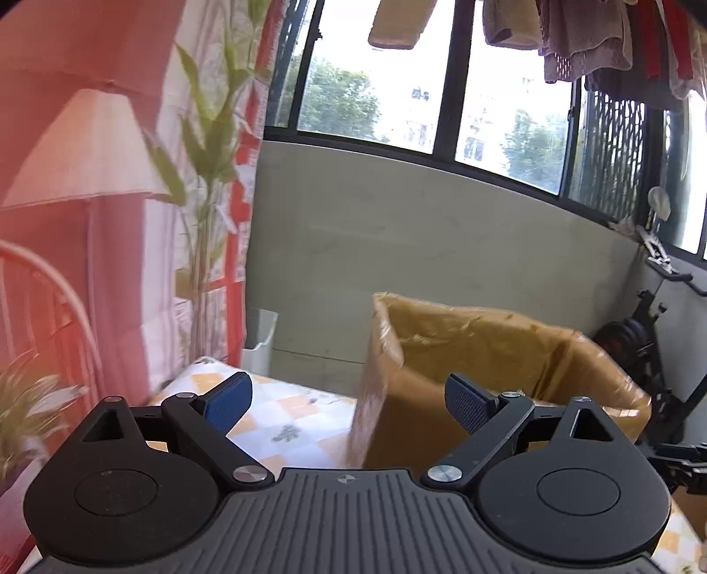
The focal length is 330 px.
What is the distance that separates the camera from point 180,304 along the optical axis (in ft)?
1.713

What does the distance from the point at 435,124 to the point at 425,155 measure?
0.566 feet

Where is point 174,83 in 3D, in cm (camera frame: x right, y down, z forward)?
(-23.4, -29.4, 33.0)

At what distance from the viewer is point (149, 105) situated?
302 mm

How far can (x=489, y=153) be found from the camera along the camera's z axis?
1.401m

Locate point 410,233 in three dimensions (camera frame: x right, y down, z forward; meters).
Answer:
(0.283, -0.283, 1.403)

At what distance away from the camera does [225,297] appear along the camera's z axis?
69.8 centimetres

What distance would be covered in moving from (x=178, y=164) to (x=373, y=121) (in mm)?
1214

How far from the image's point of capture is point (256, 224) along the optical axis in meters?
1.386

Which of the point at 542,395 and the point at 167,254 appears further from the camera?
the point at 167,254

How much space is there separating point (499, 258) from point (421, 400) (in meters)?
1.413

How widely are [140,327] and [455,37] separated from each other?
5.840 ft

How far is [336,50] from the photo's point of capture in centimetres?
124.4

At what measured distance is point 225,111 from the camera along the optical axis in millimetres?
491

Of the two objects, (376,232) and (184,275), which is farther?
(376,232)

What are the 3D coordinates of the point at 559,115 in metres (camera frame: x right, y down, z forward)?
(1.153, -0.985, 1.284)

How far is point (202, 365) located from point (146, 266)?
0.736 feet

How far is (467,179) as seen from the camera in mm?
1318

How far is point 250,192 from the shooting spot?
71.6cm

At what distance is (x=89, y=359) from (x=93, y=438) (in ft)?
1.127

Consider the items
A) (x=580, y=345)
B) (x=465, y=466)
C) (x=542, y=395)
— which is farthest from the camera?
(x=542, y=395)

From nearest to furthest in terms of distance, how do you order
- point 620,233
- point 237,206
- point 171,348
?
1. point 171,348
2. point 237,206
3. point 620,233

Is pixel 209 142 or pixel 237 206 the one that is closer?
pixel 209 142
